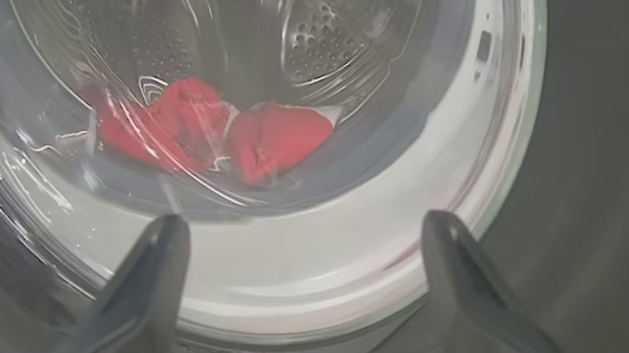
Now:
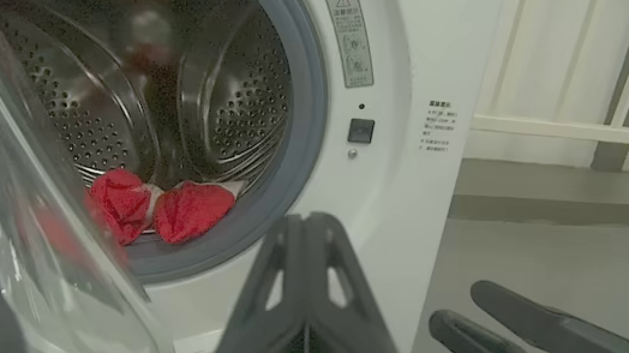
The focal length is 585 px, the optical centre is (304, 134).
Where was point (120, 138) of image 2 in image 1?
[185, 48]
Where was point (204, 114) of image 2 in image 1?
[283, 26]
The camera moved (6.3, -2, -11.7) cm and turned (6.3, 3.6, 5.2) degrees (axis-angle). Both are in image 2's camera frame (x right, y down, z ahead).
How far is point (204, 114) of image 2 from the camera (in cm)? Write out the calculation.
In image 1: (283, 26)
Lens distortion: small
Corrected for the turn = (283, 26) rotated by (-6.3, -3.6, -5.2) degrees = (240, 95)
Shift in x = 240 - 204 = 36 px
Pixels from centre = 240 - 304 = -64 px
Depth = (focal length * move right - pixels from centre * move ahead) / shift = (585 * 6.3 - (-64) * (-11.7)) / 36 = (3685.5 - 748.8) / 36 = 2936.7 / 36 = 81.6 cm
